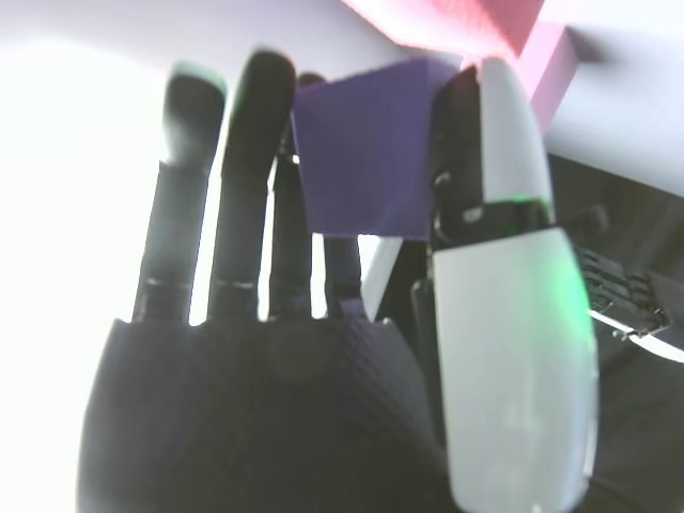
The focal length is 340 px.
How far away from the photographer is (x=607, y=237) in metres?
0.750

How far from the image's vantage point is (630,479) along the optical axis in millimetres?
800

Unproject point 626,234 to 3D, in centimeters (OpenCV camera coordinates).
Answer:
(63.3, -9.1, 73.1)

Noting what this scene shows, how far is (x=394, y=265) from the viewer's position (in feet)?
2.781

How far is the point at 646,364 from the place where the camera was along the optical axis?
77.8 cm

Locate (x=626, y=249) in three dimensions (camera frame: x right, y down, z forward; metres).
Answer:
(0.638, -0.059, 0.737)

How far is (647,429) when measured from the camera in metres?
0.786

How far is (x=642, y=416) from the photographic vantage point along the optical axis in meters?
0.789

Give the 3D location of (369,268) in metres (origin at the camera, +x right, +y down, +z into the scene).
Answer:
(0.057, -0.015, 0.760)

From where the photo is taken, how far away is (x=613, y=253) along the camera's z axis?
0.750 meters

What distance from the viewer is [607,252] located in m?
0.756

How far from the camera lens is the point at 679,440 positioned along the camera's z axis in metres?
0.753

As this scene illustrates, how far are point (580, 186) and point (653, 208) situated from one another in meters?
0.152
